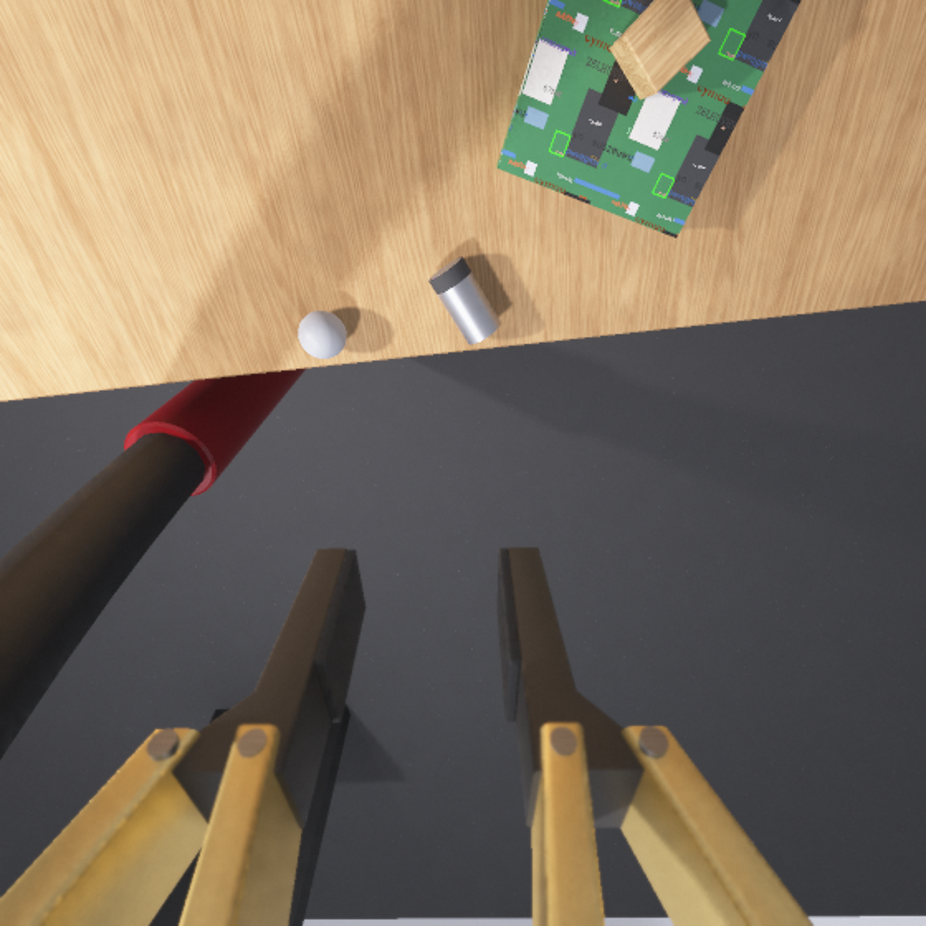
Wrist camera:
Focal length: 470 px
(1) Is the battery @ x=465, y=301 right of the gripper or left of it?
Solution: Right
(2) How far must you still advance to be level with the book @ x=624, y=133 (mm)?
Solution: Around 291 millimetres
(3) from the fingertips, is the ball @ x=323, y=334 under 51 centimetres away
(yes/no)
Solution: Yes
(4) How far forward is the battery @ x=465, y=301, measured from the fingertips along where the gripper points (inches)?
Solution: Around 11.5 inches
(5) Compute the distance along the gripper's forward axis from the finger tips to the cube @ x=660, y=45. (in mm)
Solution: Around 256 millimetres
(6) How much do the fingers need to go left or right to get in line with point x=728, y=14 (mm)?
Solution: 167 millimetres right
